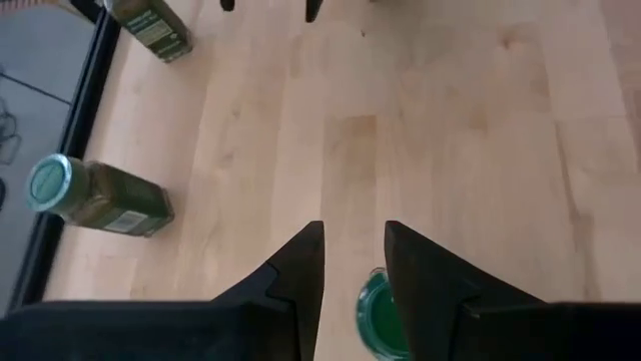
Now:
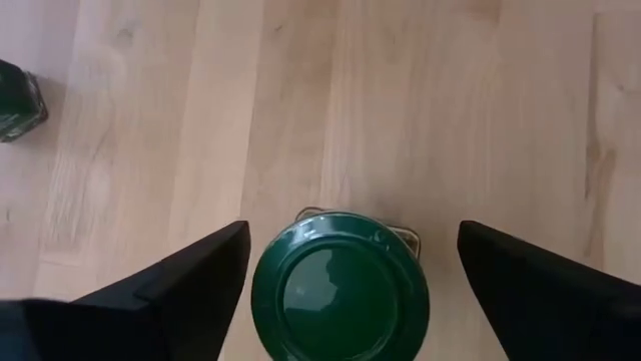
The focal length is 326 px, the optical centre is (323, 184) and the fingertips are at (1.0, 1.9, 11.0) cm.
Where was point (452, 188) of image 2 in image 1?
[473, 249]
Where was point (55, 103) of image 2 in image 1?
[179, 208]
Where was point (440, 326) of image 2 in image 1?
out of view
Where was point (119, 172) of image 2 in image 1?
[225, 254]
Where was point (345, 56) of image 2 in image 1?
[383, 162]
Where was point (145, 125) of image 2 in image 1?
[243, 220]
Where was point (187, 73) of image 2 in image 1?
[272, 181]
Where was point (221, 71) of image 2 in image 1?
[296, 178]
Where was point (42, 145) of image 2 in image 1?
[170, 238]
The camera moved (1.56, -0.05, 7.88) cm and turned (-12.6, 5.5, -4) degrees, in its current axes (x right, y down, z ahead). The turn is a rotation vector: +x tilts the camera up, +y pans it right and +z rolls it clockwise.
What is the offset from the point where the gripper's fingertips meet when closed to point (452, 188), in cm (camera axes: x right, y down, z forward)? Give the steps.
Match in image 1: (473, 249)
Lens distortion: small, but there's too little parallax to triangulate reliably
Estimated depth ≈ 17.7 cm
Right of the camera = (x - centre x) * depth / focal length = (452 - 323) * 17.7 / 326 = 7.0 cm
Down from the camera = (y - centre y) * depth / focal length = (188 - 184) * 17.7 / 326 = 0.2 cm
Offset = (right, down, depth) - fingertips = (7.0, 0.2, 17.7) - (1.0, 1.9, 11.0) = (6.0, -1.7, 6.7) cm
Would the fingertips close on that exact spot? no
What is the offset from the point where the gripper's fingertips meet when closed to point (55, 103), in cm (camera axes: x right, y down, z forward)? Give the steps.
Match in image 1: (179, 208)
Lens distortion: small
With the camera's turn undone = (179, 208) rotated by (12.6, -5.5, 4) degrees = (139, 123)
Shift in x = 139 - 55 = 84 px
Pixels from centre = 139 - 323 = -184 px
Depth = (focal length * move right - pixels from centre * move ahead) / shift = (326 * 1.56 - (-184) * 7.88) / 84 = (508.56 - (-1449.92)) / 84 = 1958.48 / 84 = 23.3 cm
Right of the camera ≈ -19.4 cm
Down from the camera ≈ -5.8 cm
Offset = (right, down, depth) - fingertips = (-19.4, -5.8, 23.3) - (1.0, 1.9, 11.0) = (-20.4, -7.7, 12.3) cm
Would the fingertips close on that exact spot? no
